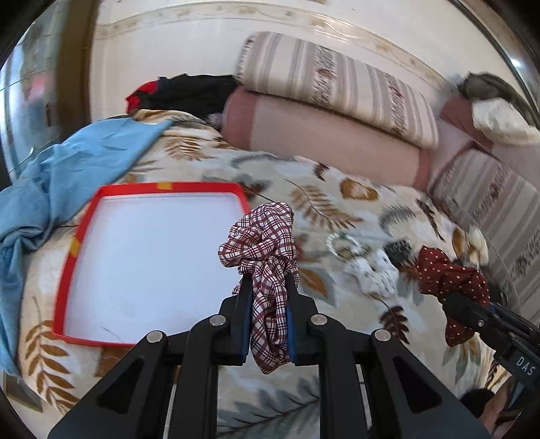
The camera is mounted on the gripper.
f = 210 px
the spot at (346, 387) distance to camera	1.7 in
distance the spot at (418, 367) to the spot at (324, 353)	1.4 in
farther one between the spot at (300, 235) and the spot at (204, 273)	The spot at (300, 235)
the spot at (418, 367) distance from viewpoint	1.7 in
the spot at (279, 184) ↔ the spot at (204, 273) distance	11.1 in
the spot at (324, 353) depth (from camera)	2.4 in
